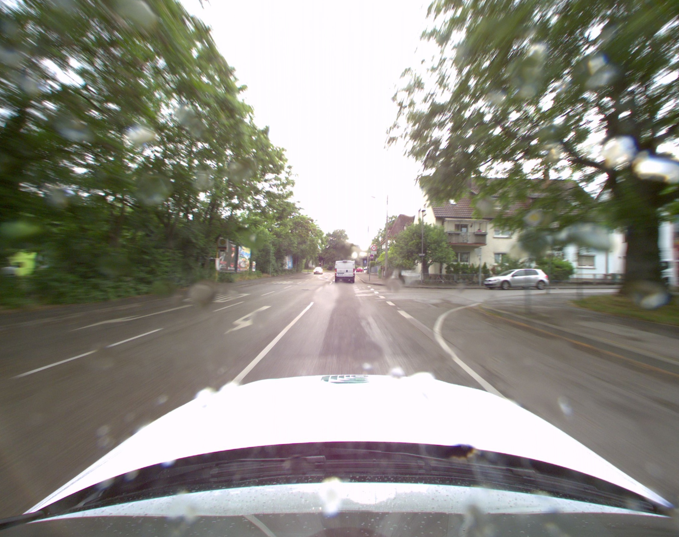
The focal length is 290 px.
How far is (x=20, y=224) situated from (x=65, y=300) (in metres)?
2.68

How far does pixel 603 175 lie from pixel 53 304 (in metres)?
19.4

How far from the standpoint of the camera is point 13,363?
4723 millimetres

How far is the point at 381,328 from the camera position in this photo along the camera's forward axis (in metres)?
7.34

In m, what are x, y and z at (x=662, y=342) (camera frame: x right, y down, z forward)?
(5.89, 1.33, 5.28)

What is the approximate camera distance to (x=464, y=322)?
8.11 meters

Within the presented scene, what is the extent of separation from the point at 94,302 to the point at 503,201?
61.3 feet

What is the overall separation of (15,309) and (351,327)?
31.3ft

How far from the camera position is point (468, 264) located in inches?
1097

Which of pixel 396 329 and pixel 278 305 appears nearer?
pixel 396 329

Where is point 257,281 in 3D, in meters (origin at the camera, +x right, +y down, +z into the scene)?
(-7.79, 1.22, 27.72)

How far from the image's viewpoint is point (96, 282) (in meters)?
10.9

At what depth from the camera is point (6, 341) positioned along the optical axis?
6124mm

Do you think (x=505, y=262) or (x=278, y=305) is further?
(x=505, y=262)

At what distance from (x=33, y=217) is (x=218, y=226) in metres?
11.5

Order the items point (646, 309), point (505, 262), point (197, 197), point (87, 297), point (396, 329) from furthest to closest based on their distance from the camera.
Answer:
point (505, 262), point (197, 197), point (87, 297), point (646, 309), point (396, 329)

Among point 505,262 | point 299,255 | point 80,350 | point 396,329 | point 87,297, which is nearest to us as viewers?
point 80,350

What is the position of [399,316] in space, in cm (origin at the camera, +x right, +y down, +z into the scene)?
(192, 149, 920)

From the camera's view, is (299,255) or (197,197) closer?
(197,197)

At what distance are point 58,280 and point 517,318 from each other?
15.1 metres

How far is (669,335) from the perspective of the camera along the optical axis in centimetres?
605

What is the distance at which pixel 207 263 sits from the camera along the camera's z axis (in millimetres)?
20614

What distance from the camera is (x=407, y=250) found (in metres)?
25.5
